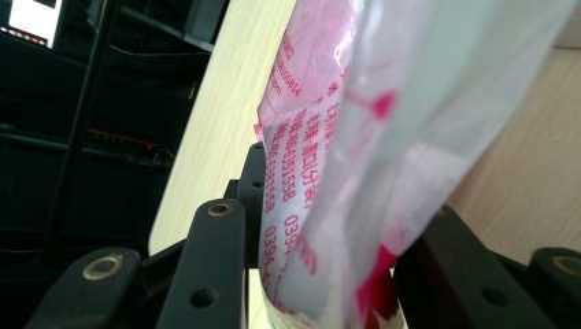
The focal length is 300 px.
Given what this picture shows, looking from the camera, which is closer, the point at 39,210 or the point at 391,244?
the point at 391,244

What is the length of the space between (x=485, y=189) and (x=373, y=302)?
0.10 m

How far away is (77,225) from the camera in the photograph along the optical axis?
1.29 metres

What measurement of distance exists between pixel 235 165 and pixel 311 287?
273 millimetres

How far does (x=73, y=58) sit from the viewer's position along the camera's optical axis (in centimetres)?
151.9

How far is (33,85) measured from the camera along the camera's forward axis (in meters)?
1.47

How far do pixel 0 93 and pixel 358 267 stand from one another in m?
1.97

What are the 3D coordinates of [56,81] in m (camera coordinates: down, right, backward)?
(-0.426, -1.195, -1.507)

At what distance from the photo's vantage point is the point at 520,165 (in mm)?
127

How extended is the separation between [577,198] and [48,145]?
1714 millimetres

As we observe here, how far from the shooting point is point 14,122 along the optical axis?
57.49 inches

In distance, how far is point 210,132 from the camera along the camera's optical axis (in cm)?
39.3

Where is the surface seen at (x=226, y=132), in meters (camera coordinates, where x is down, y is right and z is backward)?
(-0.039, -0.076, -0.356)

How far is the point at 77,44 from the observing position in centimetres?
151.9

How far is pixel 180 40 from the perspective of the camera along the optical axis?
1.52 metres

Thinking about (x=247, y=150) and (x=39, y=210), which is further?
(x=39, y=210)

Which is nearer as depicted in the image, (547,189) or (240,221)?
(240,221)

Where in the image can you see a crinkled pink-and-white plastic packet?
(329, 172)
